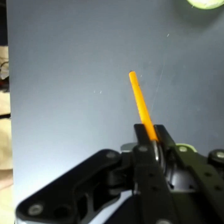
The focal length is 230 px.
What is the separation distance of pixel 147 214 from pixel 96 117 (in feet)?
1.298

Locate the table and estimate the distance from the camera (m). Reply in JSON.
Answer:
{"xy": [64, 77], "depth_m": 0.462}

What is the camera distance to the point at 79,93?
0.461m

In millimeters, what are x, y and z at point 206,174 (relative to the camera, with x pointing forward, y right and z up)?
(98, 40, -27)

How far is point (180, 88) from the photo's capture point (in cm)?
40.6

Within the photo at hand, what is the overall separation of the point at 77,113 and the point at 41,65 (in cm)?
12.3

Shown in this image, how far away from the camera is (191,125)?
0.418 meters

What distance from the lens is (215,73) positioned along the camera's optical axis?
38.4 centimetres

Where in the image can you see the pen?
(140, 100)

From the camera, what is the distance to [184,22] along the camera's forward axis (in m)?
0.378

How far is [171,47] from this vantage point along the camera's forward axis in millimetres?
393

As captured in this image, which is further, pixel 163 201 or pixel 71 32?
pixel 71 32

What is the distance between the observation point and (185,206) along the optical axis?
88 mm

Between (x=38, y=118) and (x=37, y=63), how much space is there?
4.73 inches

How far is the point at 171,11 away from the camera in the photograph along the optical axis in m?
0.379

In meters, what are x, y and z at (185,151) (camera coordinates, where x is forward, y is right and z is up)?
(0.125, 0.040, -0.022)

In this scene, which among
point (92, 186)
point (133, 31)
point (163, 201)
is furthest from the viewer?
point (133, 31)

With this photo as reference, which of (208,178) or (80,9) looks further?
(80,9)

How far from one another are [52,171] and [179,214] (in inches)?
19.36
